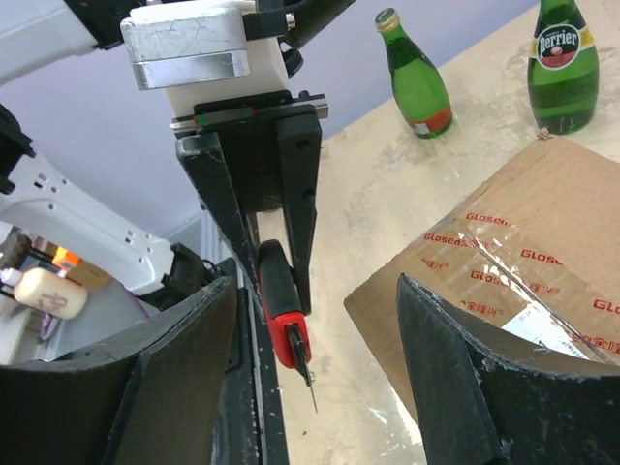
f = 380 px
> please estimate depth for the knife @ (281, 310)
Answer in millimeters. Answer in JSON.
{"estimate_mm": 164}
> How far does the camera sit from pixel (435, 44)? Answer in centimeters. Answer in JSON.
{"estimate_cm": 63.6}
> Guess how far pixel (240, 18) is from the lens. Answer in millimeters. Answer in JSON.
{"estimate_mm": 133}
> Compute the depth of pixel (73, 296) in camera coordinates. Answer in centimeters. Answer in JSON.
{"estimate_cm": 82.9}
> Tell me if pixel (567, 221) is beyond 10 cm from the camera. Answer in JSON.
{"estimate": true}
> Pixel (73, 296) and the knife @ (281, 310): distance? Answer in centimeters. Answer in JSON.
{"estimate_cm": 85.1}
